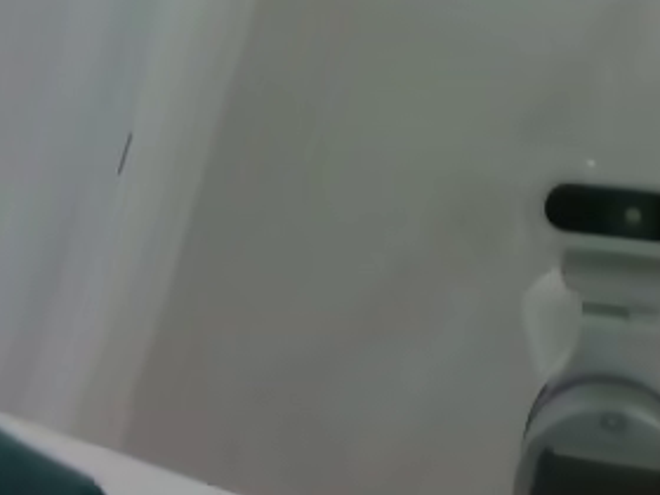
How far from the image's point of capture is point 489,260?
5.751 feet

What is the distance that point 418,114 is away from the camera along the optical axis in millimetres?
1732

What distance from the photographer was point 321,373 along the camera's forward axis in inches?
69.51

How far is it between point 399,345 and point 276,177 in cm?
25.4

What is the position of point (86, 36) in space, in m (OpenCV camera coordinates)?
(-0.200, -0.174, 1.173)

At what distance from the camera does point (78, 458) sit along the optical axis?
34.72 inches

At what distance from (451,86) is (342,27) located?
15.0 centimetres

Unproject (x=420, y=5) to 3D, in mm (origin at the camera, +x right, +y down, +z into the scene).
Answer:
(110, -293, 1720)

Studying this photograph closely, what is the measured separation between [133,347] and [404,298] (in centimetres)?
33.2

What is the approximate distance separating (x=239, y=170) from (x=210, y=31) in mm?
236

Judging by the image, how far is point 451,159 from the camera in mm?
1739

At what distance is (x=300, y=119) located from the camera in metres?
1.728

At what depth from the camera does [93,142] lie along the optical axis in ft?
4.209

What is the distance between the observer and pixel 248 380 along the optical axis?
176.6 centimetres

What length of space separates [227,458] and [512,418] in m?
0.352

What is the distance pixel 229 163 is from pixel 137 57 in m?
0.415

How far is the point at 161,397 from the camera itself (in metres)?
1.769

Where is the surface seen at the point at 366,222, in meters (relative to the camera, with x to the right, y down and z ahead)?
(0.044, -0.030, 1.744)
